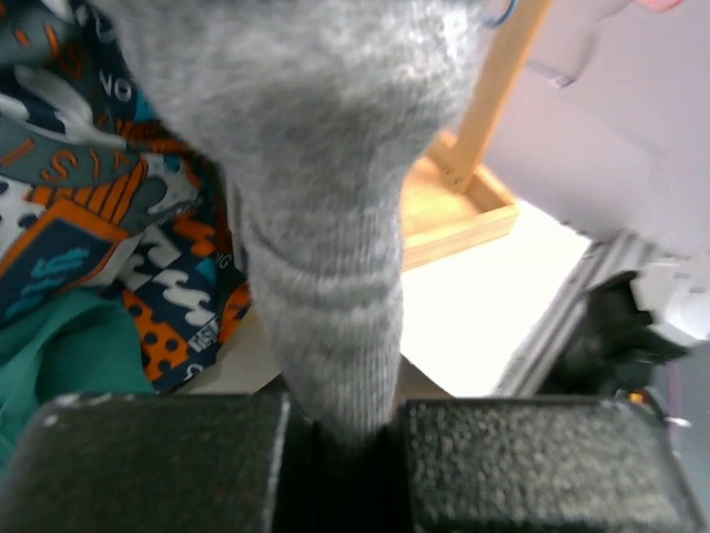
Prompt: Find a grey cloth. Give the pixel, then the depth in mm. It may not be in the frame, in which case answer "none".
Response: (323, 222), 57mm

